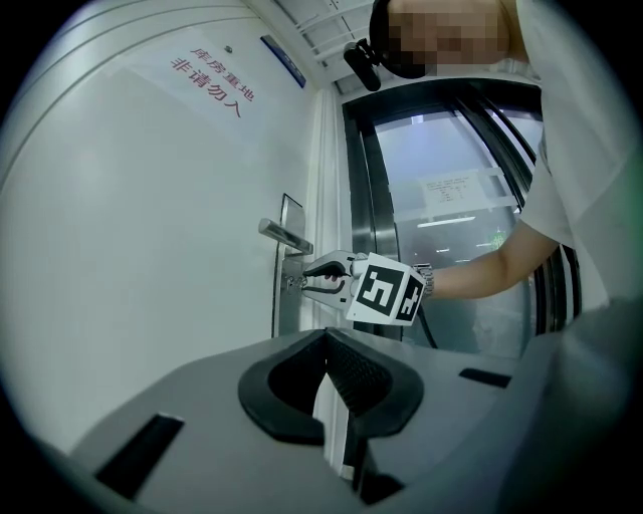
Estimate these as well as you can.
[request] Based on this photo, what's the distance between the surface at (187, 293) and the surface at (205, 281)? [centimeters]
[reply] approx. 2.9 centimeters
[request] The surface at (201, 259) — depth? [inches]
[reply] approx. 6.7 inches
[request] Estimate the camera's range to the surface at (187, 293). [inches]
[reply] approx. 5.8 inches
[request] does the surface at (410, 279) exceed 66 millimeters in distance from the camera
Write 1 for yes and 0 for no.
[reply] 1
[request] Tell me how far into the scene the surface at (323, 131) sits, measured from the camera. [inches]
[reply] approx. 19.4 inches
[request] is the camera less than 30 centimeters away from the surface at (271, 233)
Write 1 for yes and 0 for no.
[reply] 1
